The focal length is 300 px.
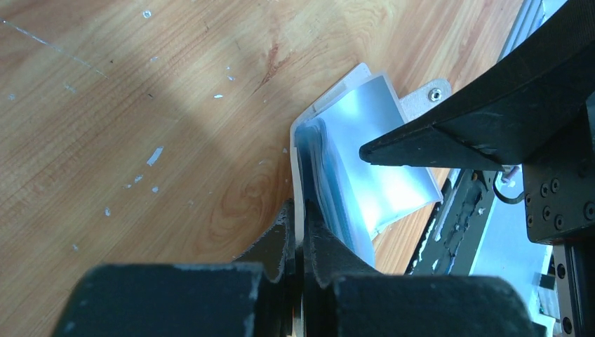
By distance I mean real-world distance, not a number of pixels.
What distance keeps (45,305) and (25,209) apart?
0.033 metres

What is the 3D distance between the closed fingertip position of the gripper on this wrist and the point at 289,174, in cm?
2.4

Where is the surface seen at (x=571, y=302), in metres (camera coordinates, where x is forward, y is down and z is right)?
(0.115, 0.050, 0.103)

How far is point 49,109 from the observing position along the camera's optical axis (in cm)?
9.7

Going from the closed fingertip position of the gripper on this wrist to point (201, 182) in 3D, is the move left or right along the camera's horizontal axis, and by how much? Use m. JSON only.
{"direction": "left", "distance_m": 0.043}

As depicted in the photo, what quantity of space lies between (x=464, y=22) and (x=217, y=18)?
285mm

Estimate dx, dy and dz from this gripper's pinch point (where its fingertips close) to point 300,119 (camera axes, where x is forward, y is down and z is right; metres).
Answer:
(0.019, -0.046, 0.000)

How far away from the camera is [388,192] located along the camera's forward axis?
190 millimetres

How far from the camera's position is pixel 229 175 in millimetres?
142

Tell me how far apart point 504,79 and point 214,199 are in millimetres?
123

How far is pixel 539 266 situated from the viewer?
629mm

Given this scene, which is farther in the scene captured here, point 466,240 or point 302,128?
point 466,240

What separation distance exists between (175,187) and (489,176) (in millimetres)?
368

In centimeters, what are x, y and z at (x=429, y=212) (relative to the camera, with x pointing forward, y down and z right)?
(28.1, 3.8, 11.7)

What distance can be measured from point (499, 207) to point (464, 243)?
0.123 m

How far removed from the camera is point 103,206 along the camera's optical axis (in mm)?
109

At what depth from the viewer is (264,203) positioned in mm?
157

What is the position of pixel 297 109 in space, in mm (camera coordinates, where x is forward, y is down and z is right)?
(167, -34, -3)

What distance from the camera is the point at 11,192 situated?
93 millimetres

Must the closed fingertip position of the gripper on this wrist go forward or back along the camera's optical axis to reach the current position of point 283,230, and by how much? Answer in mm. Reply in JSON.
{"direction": "back", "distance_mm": 46}

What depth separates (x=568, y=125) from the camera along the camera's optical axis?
11.3 cm

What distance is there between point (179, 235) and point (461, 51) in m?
0.320

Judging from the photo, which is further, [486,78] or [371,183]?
[371,183]

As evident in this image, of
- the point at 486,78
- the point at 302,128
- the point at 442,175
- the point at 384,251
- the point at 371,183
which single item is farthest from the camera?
the point at 442,175

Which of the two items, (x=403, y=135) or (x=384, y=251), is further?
(x=384, y=251)

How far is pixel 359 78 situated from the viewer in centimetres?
19.6

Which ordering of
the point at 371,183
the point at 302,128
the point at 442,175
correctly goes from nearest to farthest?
the point at 302,128
the point at 371,183
the point at 442,175
